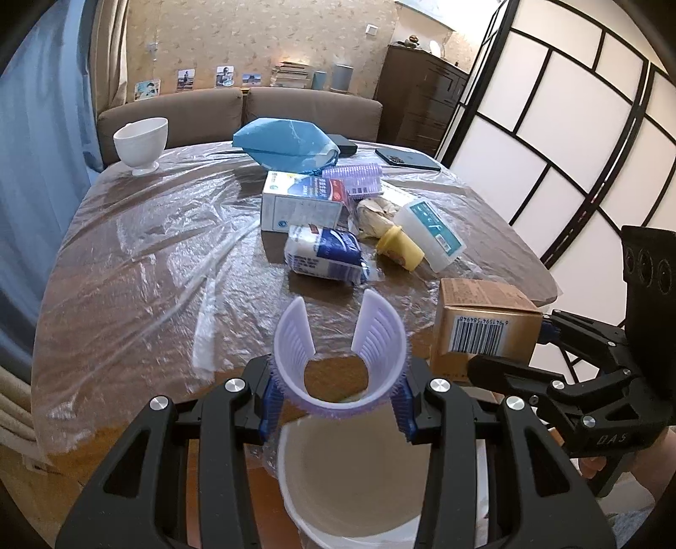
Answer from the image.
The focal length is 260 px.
The camera is separated from the white bin at <355, 477> by 11.9 centimetres.
Depth comparison of point <505, 101> and the tissue pack at <325, 255>: the farther is point <505, 101>.
The 3D distance between the plastic-covered table at <140, 253> and the white bin at <355, 477> comes to 23.6 centimetres.
Seen from the camera, the plastic-covered table at <140, 253> lies at a depth of 17.9 centimetres.
The tissue pack at <325, 255> and the purple hair roller at <338, 359> sit about 7.4 centimetres from each other.
The camera's distance to point <294, 104> is greater than its distance to the purple hair roller at <338, 359> by 102.5 centimetres.
The estimated depth of point <325, 457> from the camera is 12.4 centimetres.
